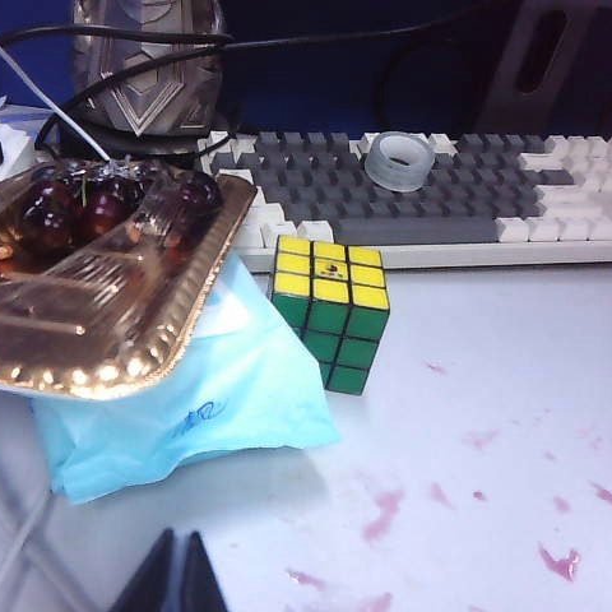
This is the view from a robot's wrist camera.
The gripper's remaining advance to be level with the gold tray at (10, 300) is 0.102 metres.
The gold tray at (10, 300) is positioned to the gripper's left.
